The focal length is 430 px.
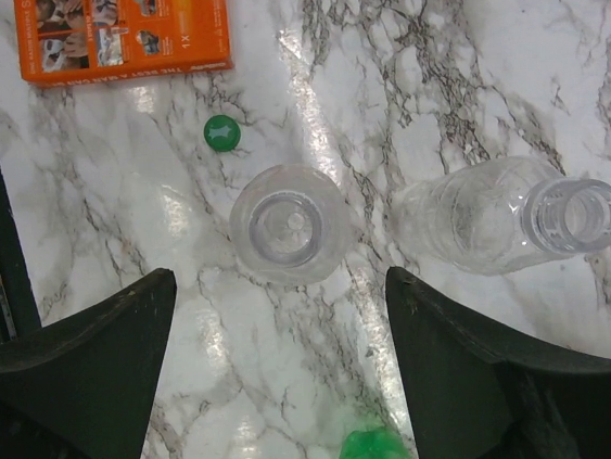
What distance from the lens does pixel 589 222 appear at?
15.7cm

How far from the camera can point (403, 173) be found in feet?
1.194

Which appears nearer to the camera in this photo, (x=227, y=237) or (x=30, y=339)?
(x=30, y=339)

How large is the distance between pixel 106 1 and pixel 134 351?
1.092 feet

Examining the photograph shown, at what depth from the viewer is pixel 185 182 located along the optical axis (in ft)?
1.198

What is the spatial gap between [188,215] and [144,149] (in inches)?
2.71

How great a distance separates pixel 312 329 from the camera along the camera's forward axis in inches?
14.54

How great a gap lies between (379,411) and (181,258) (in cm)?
21.6

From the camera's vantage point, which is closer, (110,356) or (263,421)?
(110,356)

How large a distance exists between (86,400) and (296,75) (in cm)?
32.4

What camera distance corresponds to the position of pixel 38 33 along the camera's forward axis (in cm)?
33.7

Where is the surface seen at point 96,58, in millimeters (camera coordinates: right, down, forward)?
(-171, -140, 338)

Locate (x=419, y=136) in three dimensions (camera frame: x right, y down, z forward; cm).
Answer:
(9.7, -8.0, 36.3)

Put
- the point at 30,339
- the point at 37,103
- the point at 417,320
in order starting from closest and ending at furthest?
1. the point at 30,339
2. the point at 417,320
3. the point at 37,103

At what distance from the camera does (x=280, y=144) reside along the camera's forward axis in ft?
1.193

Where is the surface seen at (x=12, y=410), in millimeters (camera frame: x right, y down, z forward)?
(-45, 28, 65)

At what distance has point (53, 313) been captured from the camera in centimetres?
37.0

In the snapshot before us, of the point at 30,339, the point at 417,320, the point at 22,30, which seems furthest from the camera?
the point at 22,30

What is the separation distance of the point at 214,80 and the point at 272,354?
0.241 metres

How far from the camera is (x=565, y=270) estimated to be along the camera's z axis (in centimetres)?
36.7

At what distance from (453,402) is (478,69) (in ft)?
1.126

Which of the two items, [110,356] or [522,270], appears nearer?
[110,356]

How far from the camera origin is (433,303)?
107mm
